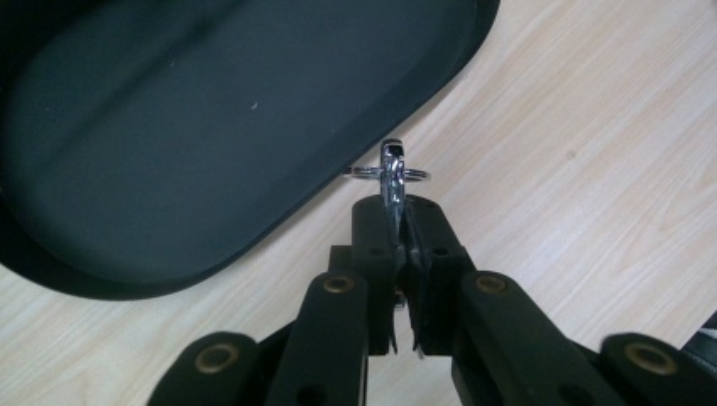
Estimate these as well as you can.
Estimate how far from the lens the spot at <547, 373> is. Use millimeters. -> The depth is 51 millimeters.
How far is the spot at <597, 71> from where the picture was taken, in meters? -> It's 0.235 meters away.
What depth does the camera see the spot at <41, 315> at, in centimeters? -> The depth is 19.1 centimeters.
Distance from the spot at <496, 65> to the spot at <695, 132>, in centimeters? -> Looks like 15.1 centimeters.
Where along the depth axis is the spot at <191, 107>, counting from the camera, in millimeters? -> That's 199 millimeters.
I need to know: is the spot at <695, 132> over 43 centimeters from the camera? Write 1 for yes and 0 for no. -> 0
